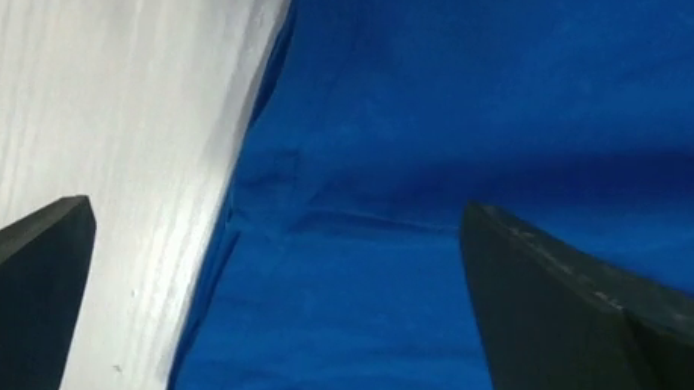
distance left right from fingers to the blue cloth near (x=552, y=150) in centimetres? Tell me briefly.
It's 8.9 centimetres right.
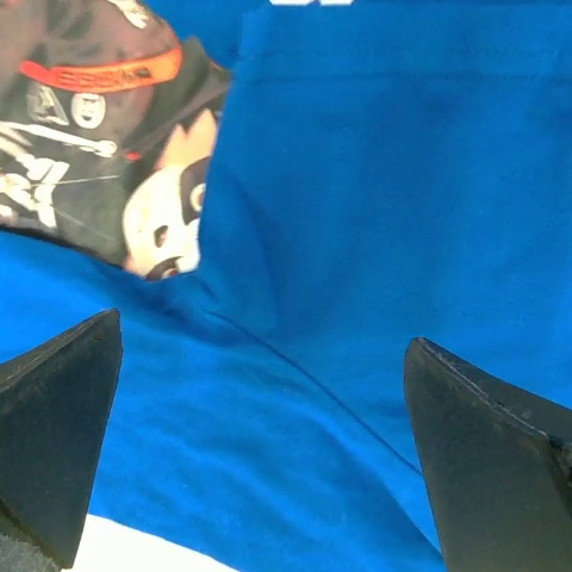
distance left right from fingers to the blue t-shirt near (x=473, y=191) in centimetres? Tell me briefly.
It's 6.7 centimetres right.
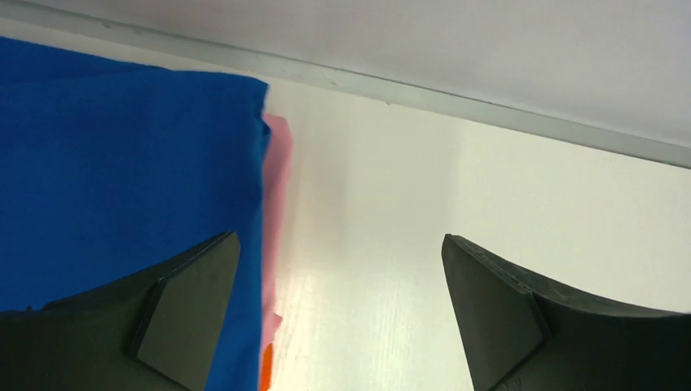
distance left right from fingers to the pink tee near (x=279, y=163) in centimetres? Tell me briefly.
It's 4.2 centimetres left.
